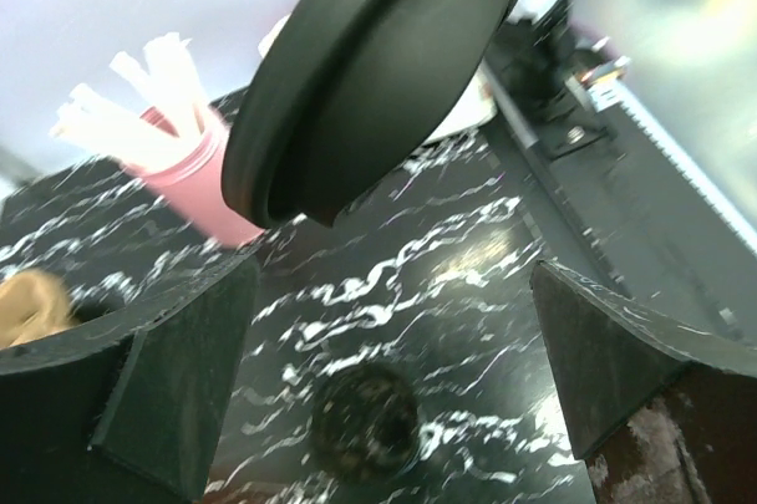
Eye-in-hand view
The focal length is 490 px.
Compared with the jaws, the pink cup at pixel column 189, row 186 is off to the left.
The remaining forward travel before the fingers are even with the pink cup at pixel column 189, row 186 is 10.0 inches.
